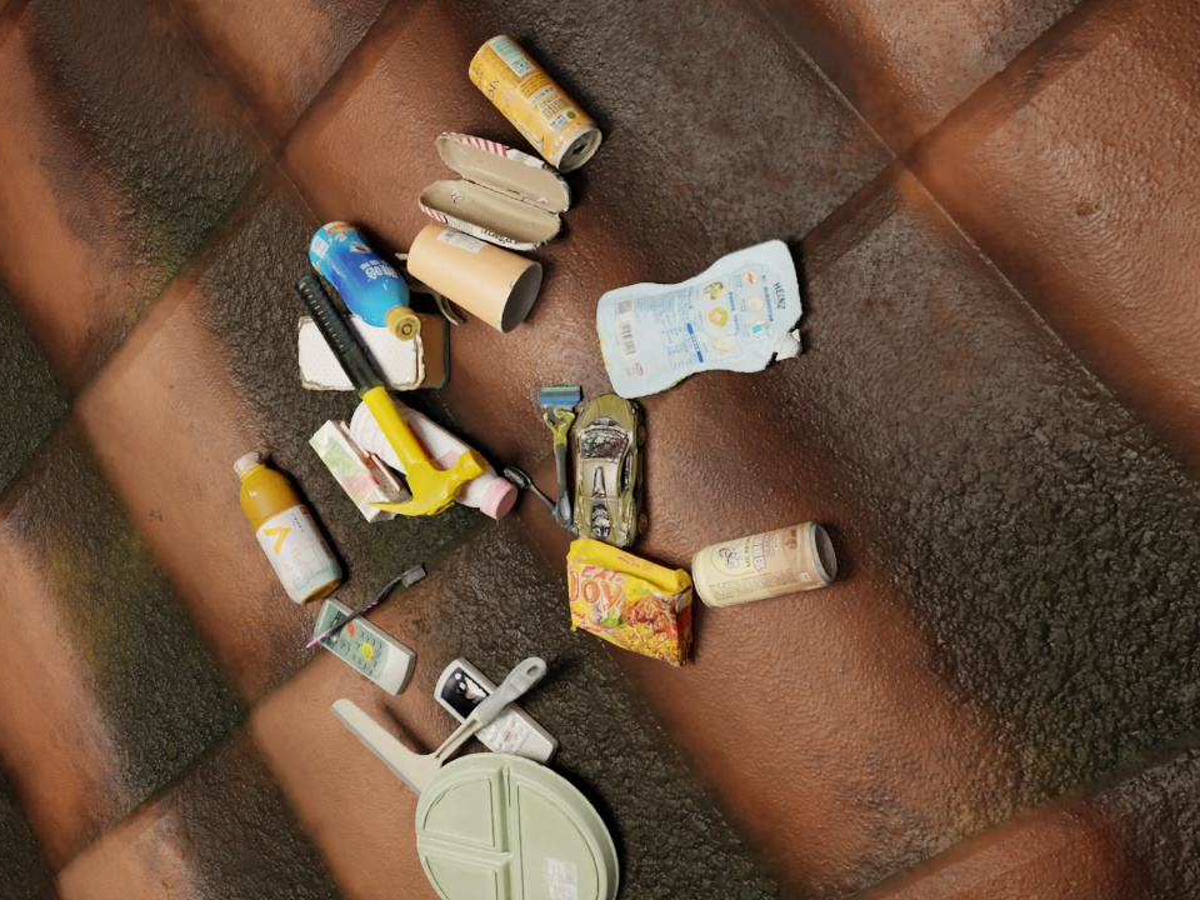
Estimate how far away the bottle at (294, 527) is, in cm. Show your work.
Opposite edges: (244, 454), (324, 596)
True size: about 19.2 cm
Apparent size = sqrt((324 - 244)^2 + (596 - 454)^2) = 163 px
Focal length: about 1150 px
Depth = focal length * true size / apparent size = 1150 * 19.2 / 163 = 135.5 cm
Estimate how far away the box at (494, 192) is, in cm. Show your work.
Opposite edges: (425, 187), (559, 233)
True size: about 14.2 cm
Apparent size = sqrt((559 - 425)^2 + (233 - 187)^2) = 142 px
Depth = focal length * true size / apparent size = 1150 * 14.2 / 142 = 115.0 cm
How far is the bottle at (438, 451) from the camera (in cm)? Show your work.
Opposite edges: (354, 412), (516, 500)
True size: about 19.7 cm
Apparent size = sqrt((516 - 354)^2 + (500 - 412)^2) = 184 px
Depth = focal length * true size / apparent size = 1150 * 19.7 / 184 = 123.1 cm
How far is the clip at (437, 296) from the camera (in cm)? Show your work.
Opposite edges: (394, 254), (458, 325)
True size: about 10.3 cm
Apparent size = sqrt((458 - 394)^2 + (325 - 254)^2) = 96 px
Depth = focal length * true size / apparent size = 1150 * 10.3 / 96 = 123.4 cm
